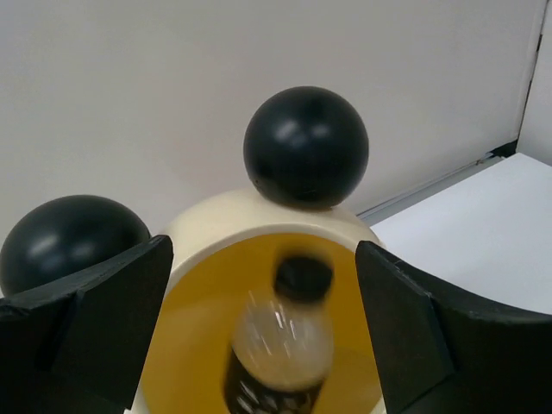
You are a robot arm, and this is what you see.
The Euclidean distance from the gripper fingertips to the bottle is 9.4 cm.
